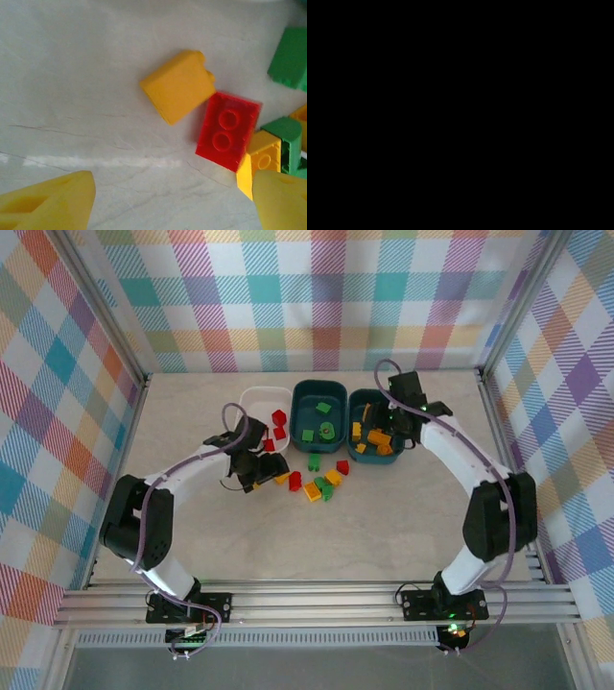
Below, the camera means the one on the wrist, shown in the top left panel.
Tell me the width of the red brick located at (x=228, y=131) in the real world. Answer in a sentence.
My estimate is 3.2 centimeters.
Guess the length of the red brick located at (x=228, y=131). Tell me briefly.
Looks like 4.8 centimeters.
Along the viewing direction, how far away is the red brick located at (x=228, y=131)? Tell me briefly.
Roughly 14.5 centimeters.
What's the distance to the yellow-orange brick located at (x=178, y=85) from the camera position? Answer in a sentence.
The camera is 12.8 centimeters from the yellow-orange brick located at (x=178, y=85).
